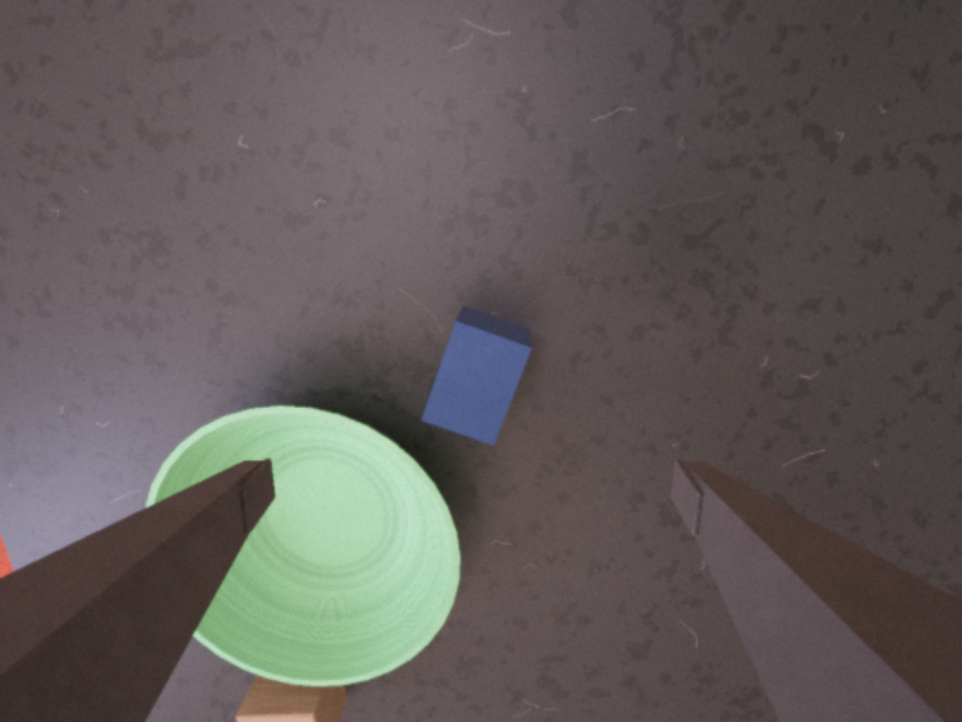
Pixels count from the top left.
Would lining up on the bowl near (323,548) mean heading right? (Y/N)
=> N.
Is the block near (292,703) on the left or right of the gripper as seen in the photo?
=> left
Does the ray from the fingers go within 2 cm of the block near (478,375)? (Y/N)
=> Y.
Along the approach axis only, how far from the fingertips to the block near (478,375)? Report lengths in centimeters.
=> 10.6
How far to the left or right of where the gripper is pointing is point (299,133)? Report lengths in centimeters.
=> 7.8 to the left
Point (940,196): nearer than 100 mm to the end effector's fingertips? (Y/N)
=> N.
